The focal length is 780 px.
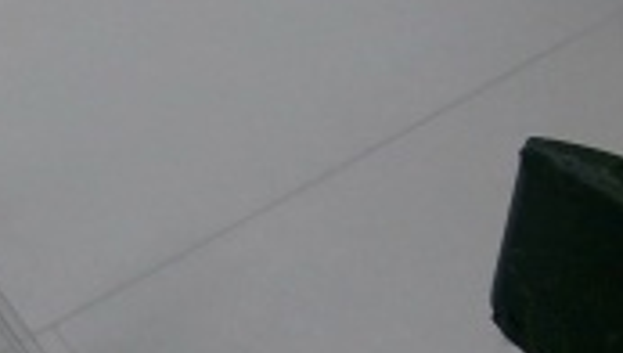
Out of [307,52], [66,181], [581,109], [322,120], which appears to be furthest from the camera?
[581,109]

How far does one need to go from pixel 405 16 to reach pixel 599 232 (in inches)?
10.18

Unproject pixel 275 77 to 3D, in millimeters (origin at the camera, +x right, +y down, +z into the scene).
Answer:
(-14, -35, 284)

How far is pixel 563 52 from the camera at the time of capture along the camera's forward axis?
357 millimetres

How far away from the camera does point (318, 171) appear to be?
25.9 cm

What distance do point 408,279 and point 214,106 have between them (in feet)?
0.28

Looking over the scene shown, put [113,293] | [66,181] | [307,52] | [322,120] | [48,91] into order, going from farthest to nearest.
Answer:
1. [307,52]
2. [322,120]
3. [48,91]
4. [66,181]
5. [113,293]

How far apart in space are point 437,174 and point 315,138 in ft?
0.14

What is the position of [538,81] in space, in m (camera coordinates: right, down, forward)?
(0.085, -0.036, 0.336)

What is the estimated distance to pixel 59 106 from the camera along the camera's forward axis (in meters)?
0.24

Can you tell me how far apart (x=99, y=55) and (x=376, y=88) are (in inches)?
3.98

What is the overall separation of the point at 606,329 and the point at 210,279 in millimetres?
139

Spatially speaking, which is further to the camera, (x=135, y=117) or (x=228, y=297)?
(x=135, y=117)

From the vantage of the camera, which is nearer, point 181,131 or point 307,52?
point 181,131

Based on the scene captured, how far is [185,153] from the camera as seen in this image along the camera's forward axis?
24.4cm

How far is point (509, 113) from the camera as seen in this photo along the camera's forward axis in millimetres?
314

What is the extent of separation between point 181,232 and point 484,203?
10.6cm

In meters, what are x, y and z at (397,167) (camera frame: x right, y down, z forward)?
(0.027, -0.003, 0.272)

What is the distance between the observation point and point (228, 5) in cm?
30.5

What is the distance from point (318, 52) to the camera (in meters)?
0.30

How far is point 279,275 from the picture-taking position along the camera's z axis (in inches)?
8.80

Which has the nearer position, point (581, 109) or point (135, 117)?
point (135, 117)

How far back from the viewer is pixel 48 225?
206mm
